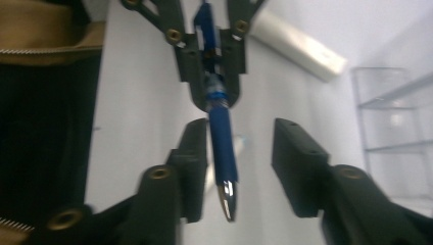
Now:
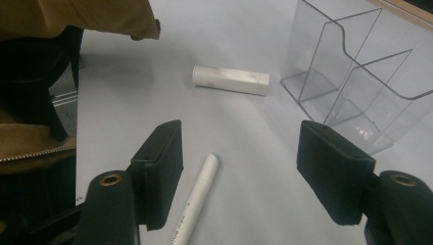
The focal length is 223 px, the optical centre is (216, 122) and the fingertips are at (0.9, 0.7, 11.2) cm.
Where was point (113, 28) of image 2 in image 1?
out of view
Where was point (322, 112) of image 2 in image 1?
[378, 131]
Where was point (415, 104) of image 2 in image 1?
out of view
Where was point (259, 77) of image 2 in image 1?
[334, 60]
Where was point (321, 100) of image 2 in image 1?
[385, 114]
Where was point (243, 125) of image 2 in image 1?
[286, 109]
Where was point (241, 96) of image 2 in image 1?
[297, 71]
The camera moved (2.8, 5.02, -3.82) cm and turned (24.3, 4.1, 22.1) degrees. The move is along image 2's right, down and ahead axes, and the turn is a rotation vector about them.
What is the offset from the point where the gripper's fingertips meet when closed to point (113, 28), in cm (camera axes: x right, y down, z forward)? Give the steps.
Match in image 1: out of view, so can't triangulate
Estimated depth ≈ 24.1 cm
Right of the camera ≈ -11.2 cm
Down from the camera ≈ -10.3 cm
From the fingertips = (right, down, depth) - fingertips = (-11.2, -10.3, 24.1) - (0.9, 0.7, 11.2) = (-12.1, -11.0, 12.9) cm
Is that point where the fingertips would close? no
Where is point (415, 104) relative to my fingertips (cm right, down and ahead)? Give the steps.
Match in image 1: out of view, so can't triangulate
Estimated depth ≈ 14.4 cm
Right of the camera ≈ 13.0 cm
Down from the camera ≈ -1.2 cm
From the fingertips = (right, down, depth) - fingertips = (13.0, -1.2, 14.4) - (0.9, 0.7, 11.2) = (12.1, -1.9, 3.2) cm
Is that point where the fingertips would close? no
